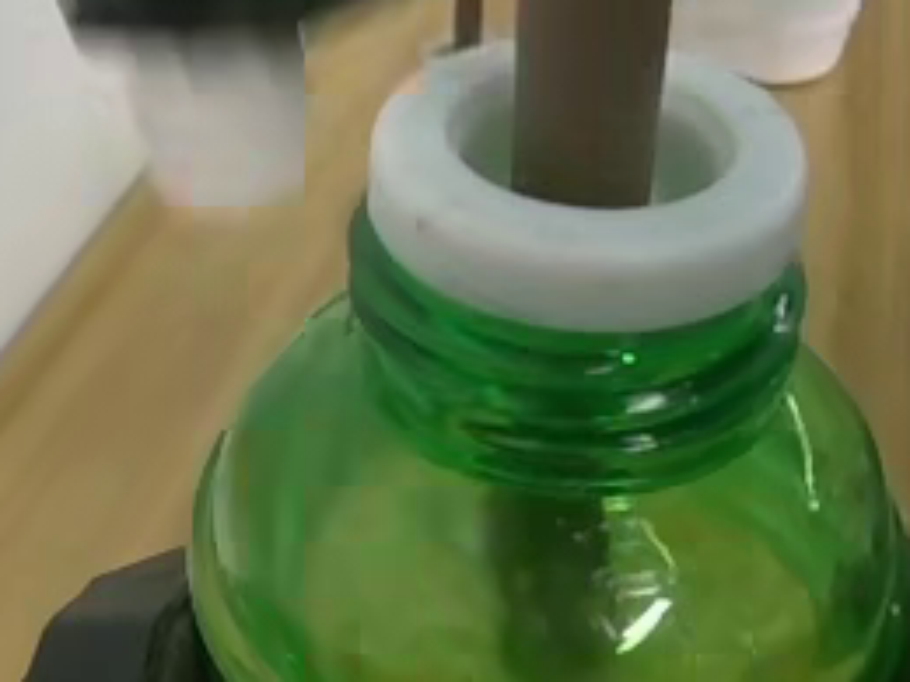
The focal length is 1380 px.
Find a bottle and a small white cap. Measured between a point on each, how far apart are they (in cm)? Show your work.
Bottle: pixel (551, 554), depth ≈ 7.0 cm
Small white cap: pixel (677, 260), depth ≈ 6.2 cm
Gap across the image ≈ 1.4 cm
Depth gap = 7.0 - 6.2 = 0.8 cm
Distance = √(gap across the image² + depth gap²) = √(1.4² + 0.8²) = 1.6 cm
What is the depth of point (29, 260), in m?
0.342
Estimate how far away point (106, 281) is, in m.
0.355
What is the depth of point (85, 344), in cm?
33.8
